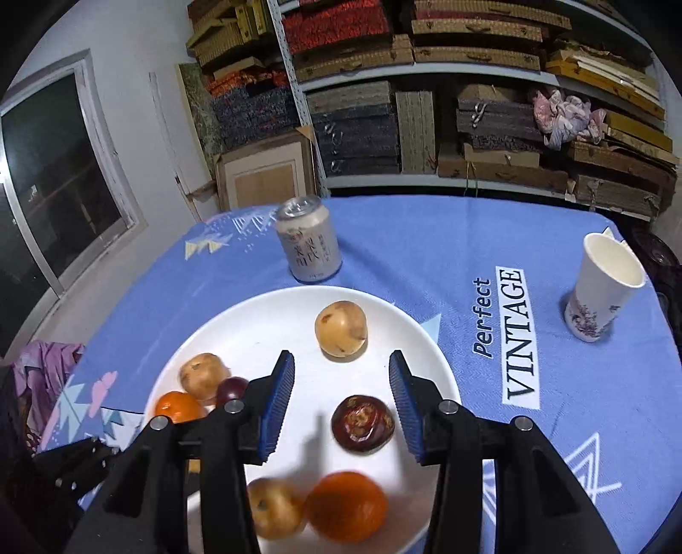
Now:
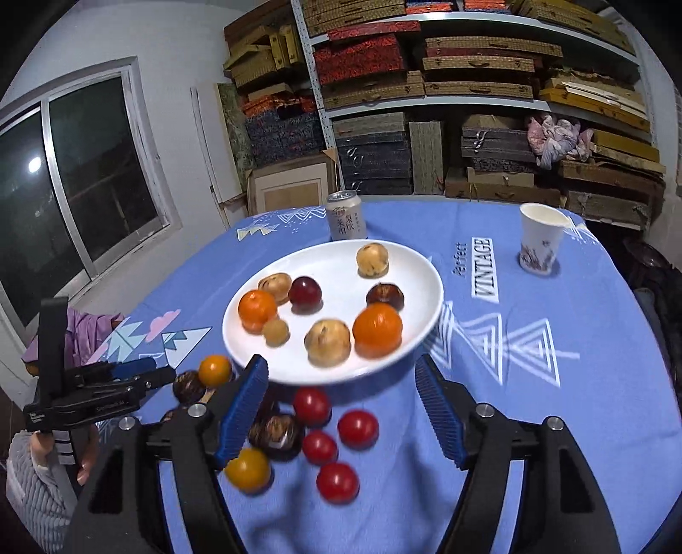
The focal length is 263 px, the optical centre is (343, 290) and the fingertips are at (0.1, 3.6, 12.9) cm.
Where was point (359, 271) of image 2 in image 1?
[322, 349]
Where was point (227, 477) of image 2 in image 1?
out of view
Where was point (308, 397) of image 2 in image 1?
out of view
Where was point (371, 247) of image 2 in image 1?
[335, 316]
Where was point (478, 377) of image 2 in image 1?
out of view
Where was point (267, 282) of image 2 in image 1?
[188, 376]
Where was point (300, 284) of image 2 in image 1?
[226, 394]
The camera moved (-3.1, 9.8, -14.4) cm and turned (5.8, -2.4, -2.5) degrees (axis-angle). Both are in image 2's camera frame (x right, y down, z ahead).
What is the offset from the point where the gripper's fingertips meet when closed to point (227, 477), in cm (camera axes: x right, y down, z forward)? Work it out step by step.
Match in image 1: out of view, so can't triangulate
Depth ≈ 14.7 cm
Right of the camera ≈ -8.7 cm
Down from the camera ≈ 14.1 cm
From the fingertips = (right, down, depth) - fingertips = (-8.7, 14.1, 14.7) - (0.1, 3.6, 12.9) = (-8.8, 10.5, 1.8) cm
Between the fingers? no
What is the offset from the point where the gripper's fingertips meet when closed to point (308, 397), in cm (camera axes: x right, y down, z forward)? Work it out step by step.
Match in image 1: out of view, so can't triangulate
Depth ≈ 19.8 cm
Right of the camera ≈ -2.8 cm
Down from the camera ≈ 8.6 cm
From the fingertips = (right, down, depth) - fingertips = (-2.8, 8.6, 19.8) - (0.1, 3.6, 12.9) = (-2.9, 5.0, 6.9) cm
Between the fingers? no
